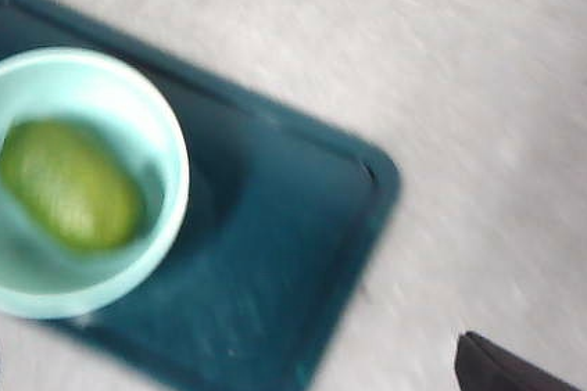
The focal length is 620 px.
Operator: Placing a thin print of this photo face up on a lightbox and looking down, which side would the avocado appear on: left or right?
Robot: left
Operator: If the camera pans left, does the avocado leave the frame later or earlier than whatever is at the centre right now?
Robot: later
